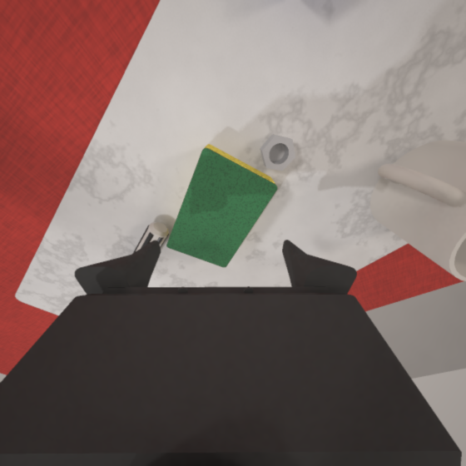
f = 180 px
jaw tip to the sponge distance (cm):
4.0
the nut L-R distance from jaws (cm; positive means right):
+5.6
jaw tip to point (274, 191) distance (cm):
6.6
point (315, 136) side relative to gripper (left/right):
right
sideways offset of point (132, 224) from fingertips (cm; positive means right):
-10.5
